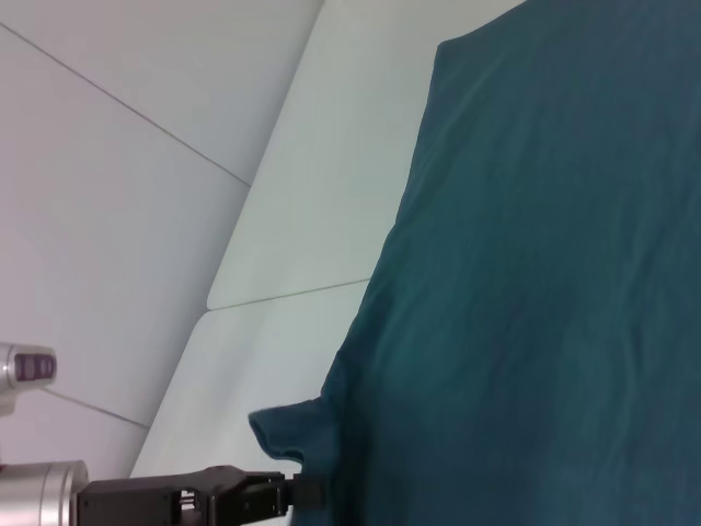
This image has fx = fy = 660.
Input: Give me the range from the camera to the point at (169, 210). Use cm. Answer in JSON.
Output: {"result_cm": 95.6}
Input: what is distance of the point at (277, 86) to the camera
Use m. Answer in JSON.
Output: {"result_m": 1.093}
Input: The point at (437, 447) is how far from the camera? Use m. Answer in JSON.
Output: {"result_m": 0.470}
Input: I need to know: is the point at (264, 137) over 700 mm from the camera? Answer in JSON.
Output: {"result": true}
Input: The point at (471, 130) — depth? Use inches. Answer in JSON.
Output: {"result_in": 24.7}
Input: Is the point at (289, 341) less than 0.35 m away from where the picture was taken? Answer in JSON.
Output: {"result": false}
